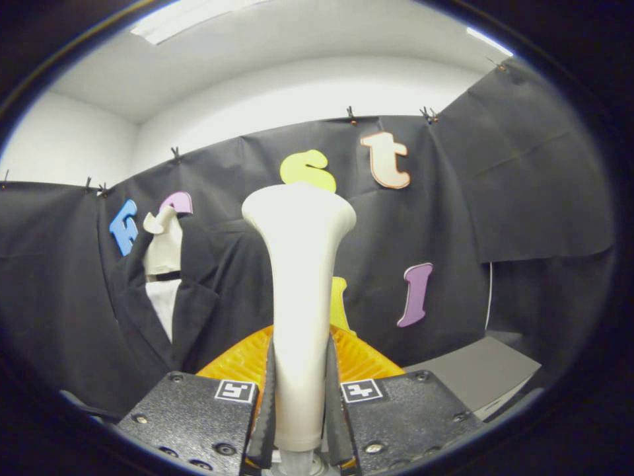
Question: In this picture, how far from the camera is the garment steamer @ x=299, y=291, in millimeters?
Answer: Maybe 118 millimetres.

Question: In this picture, how far from the camera is the dark jacket @ x=192, y=291, in millimeters?
Answer: Maybe 274 millimetres.

Question: In this picture, how far from the camera is the surface at x=361, y=268, in millimeters?
Answer: Maybe 729 millimetres.

Question: In this picture, how far from the camera is the surface at x=331, y=111, in millimeters?
Answer: Maybe 806 millimetres.

